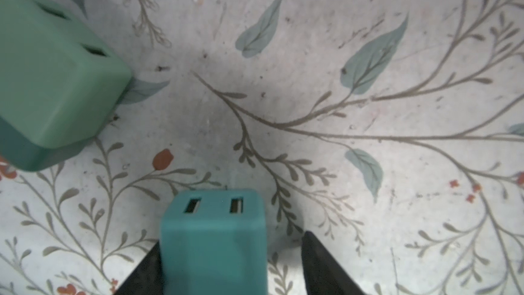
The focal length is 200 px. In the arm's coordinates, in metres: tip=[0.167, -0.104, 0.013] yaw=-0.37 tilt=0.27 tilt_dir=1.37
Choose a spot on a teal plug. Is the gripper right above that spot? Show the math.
Teal plug: at (213, 248)
Where the gripper would land: (235, 245)
Offset right in the image ≈ -0.007 m
Offset up in the image ≈ 0.015 m
Image right, in the arm's axes = (cos(yaw), sin(yaw)) = (cos(-0.37), sin(-0.37)) = (0.932, -0.362)
Image up, in the arm's axes = (-sin(yaw), cos(yaw)) = (0.362, 0.932)
Move = offset right × image right + offset up × image up = -0.007 × (0.932, -0.362) + 0.015 × (0.362, 0.932) = (-0.001, 0.017) m
Goal = tip + move = (0.167, -0.104) + (-0.001, 0.017) = (0.166, -0.087) m
Distance to move = √((-0.001)² + 0.017²) = 0.017 m
Lined up (within 0.02 m)? 0.017 < 0.02, so yes
